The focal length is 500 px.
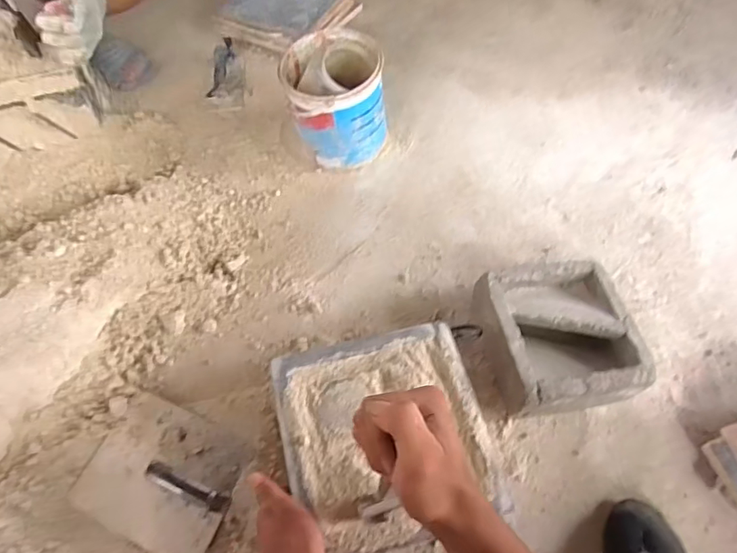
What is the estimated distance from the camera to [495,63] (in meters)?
1.108

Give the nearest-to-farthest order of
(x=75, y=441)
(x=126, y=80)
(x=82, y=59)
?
1. (x=75, y=441)
2. (x=82, y=59)
3. (x=126, y=80)

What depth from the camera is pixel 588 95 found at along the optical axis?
1.054 metres

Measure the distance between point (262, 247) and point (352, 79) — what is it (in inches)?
14.10

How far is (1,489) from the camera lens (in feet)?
2.104

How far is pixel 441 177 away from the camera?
3.076 feet

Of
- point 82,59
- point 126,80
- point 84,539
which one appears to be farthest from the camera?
point 126,80

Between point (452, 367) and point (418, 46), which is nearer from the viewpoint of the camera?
point (452, 367)

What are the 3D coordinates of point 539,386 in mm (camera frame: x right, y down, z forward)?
(227, 145, 663)

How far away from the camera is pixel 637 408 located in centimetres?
74.6

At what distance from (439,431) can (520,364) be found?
38.0cm

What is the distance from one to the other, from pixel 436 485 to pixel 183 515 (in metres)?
0.478

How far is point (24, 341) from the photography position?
0.676 m

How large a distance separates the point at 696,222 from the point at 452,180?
0.444 metres

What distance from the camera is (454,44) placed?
1.165 m

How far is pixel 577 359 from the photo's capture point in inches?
29.20

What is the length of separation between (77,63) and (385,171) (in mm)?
544

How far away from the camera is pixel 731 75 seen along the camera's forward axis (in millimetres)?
1113

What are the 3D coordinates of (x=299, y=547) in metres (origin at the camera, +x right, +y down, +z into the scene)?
(-0.067, 0.266, 0.492)

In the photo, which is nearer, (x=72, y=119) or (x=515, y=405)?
(x=515, y=405)

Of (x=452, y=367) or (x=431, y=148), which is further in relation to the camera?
(x=431, y=148)

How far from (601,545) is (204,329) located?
630 mm

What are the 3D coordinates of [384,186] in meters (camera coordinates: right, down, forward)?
(0.030, -0.168, 0.935)
